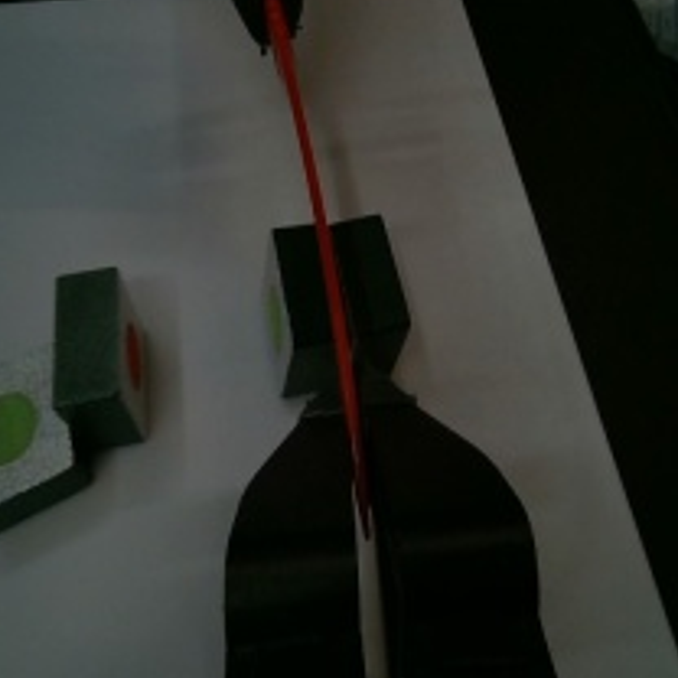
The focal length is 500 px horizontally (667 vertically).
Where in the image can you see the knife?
(314, 190)

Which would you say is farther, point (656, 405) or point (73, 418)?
point (656, 405)

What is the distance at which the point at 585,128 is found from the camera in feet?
0.765

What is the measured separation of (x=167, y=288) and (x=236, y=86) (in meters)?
0.081

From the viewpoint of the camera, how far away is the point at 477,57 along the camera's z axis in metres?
0.241

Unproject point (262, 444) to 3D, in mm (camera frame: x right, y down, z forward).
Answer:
(-27, 28, 177)

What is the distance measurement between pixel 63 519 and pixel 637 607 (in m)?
0.192

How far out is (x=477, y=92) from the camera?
23.4 centimetres

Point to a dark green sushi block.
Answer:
[347,314]

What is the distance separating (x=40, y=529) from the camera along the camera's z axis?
16.6 centimetres

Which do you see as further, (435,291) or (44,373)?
(435,291)

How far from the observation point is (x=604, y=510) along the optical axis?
17.8 cm

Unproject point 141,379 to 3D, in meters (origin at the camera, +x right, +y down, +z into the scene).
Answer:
(-0.068, 0.011, 0.175)

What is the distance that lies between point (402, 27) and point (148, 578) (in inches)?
8.37

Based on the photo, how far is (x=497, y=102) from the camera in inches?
9.34

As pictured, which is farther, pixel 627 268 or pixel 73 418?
pixel 627 268

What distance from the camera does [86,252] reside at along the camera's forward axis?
19.9cm

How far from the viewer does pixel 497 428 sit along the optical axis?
0.186 m
